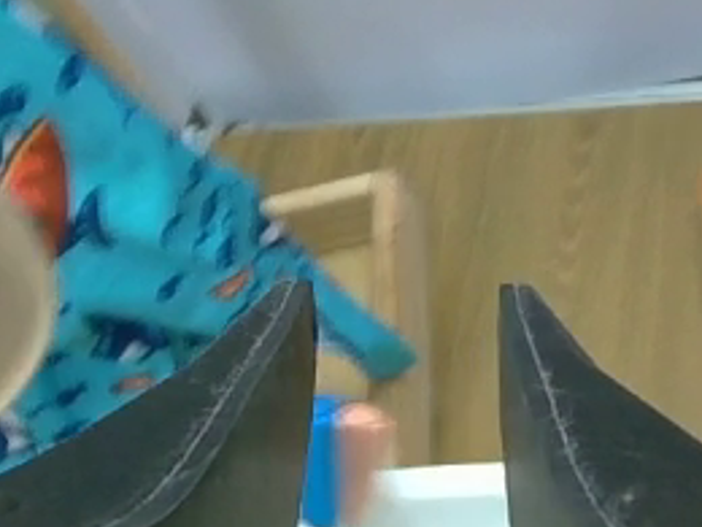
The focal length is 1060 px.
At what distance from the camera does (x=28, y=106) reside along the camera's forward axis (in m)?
0.396

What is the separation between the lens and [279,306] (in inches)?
5.32

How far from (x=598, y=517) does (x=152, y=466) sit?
36 millimetres

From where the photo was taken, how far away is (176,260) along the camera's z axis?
17.22 inches

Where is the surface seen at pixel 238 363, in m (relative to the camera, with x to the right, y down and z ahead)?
(-0.011, 0.010, 0.113)

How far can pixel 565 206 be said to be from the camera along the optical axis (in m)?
0.647

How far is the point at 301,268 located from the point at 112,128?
0.122 metres

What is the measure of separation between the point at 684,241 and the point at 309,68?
33.6 centimetres

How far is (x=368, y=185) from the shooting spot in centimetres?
64.8

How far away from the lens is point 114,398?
490 mm

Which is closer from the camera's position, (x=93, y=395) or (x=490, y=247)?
(x=93, y=395)

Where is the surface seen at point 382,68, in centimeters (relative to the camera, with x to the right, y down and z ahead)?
(2.4, -14.7, 78.9)

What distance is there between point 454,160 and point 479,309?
0.406ft

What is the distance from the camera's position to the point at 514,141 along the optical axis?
696mm

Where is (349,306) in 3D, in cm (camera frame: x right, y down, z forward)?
(0.0, 2.0, 51.9)

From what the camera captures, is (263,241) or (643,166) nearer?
(263,241)

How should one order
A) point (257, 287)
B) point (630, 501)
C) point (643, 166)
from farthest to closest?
point (643, 166) > point (257, 287) > point (630, 501)

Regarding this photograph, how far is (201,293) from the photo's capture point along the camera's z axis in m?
0.449

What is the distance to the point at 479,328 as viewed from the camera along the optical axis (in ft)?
2.043

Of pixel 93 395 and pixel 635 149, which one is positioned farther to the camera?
pixel 635 149

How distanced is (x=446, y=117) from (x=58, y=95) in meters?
0.384

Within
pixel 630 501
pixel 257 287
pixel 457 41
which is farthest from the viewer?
pixel 457 41

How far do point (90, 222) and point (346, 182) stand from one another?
0.855 ft
